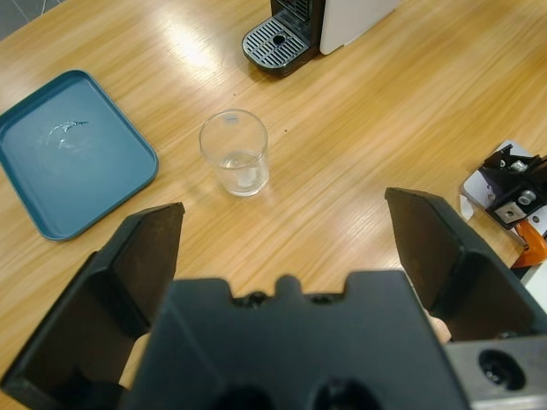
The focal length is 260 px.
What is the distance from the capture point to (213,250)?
326mm

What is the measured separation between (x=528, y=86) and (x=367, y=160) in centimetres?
29.5

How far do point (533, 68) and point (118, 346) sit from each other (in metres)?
0.625

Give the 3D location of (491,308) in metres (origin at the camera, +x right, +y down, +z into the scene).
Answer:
(0.057, 0.027, 0.064)

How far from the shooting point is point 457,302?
0.246 feet

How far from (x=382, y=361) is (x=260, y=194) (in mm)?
314

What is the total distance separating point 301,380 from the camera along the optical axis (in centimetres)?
3.8

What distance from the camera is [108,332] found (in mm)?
72

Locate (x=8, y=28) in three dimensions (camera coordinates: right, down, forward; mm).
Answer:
(-1563, -1043, 1542)

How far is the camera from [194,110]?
39.6 centimetres

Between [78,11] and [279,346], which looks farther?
[78,11]

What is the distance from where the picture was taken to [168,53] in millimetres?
433

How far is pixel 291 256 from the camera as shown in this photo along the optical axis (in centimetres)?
32.0

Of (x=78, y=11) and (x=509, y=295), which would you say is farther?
(x=78, y=11)

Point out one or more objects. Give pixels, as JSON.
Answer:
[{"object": "glass", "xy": [235, 153]}]

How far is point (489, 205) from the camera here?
0.322 metres

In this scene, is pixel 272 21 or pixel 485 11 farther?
pixel 485 11
